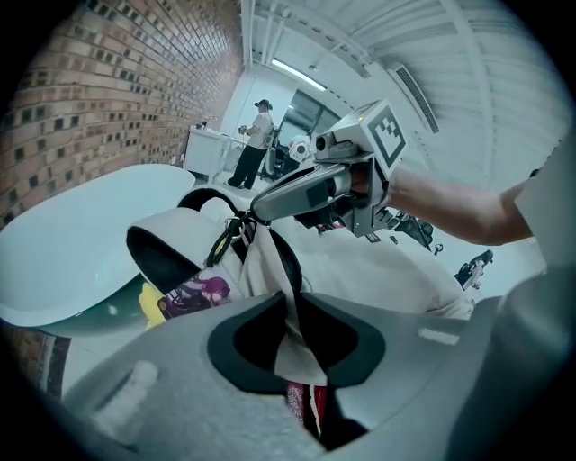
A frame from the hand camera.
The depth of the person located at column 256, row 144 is 193.2cm.
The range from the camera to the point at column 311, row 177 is 11.9cm.
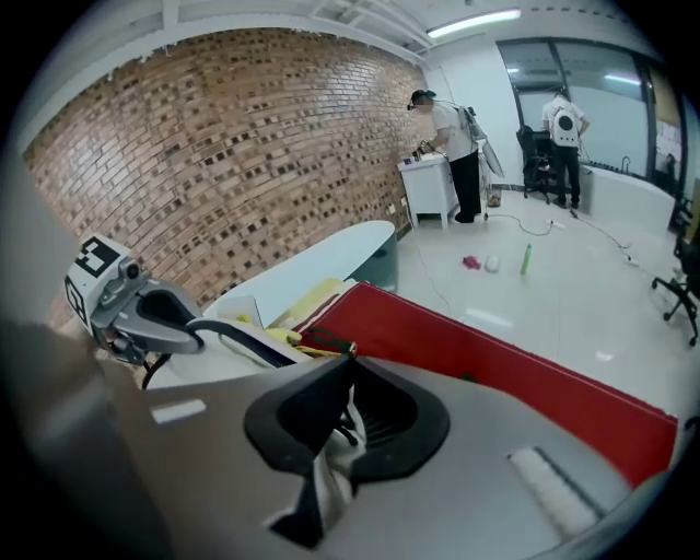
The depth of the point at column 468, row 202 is 160.9cm.
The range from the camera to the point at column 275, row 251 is 106.6cm.
